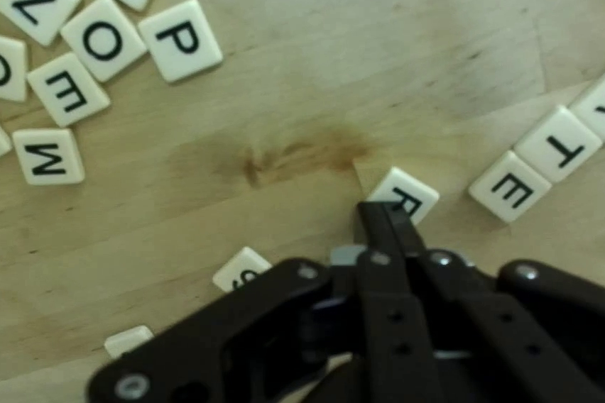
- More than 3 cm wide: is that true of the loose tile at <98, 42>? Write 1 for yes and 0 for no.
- 0
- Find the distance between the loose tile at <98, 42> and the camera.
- 14.9 cm
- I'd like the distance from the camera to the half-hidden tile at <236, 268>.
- 18.4 cm
